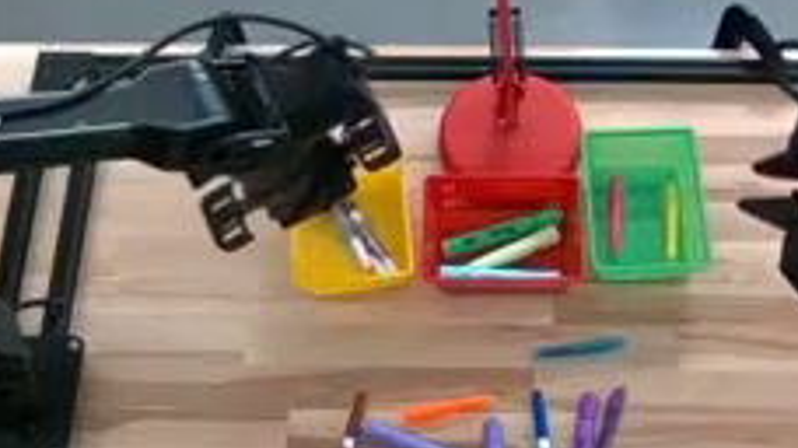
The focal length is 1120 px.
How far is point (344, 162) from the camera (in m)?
0.955
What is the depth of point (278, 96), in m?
0.831
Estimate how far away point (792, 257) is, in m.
0.766
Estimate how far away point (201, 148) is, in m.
0.783
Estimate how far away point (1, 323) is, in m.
0.904
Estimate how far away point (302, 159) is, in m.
0.906
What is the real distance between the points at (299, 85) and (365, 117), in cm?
12.2
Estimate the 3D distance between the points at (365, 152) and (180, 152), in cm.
19.3
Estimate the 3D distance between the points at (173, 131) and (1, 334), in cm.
27.0
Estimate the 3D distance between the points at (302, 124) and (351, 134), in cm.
10.3
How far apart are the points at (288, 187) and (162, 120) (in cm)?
16.5
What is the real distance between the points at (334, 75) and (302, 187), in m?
0.126
